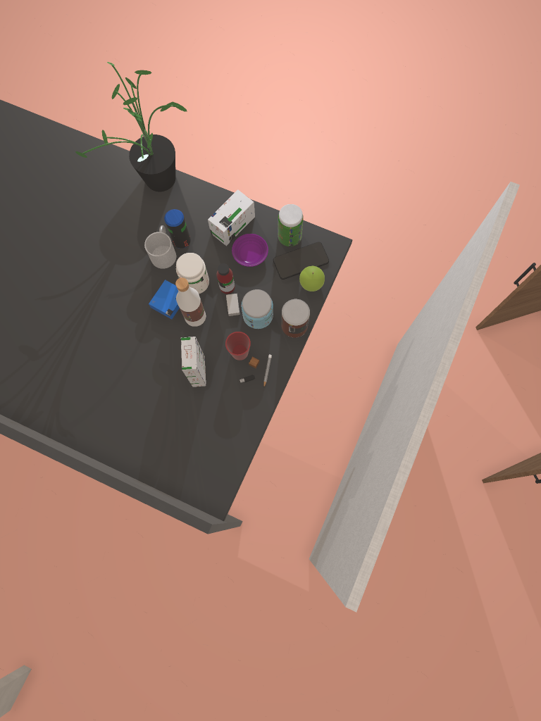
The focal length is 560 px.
how about the can located at (295, 317), is it farther than 2 ft from the camera

Yes

Is the box located at (165, 300) less than 3 ft out from the lens?

No

What's the depth of the jar located at (257, 309) in this frame?

I'd estimate 4.8 ft.

Tell me how far into the scene the mug located at (160, 247) sits, measured from the camera.

About 5.3 ft.

What is the distance between the camera and point (490, 635)?

Looks like 6.4 ft.

How far away from the viewer does point (327, 225) sit?

It's roughly 7.9 ft from the lens.

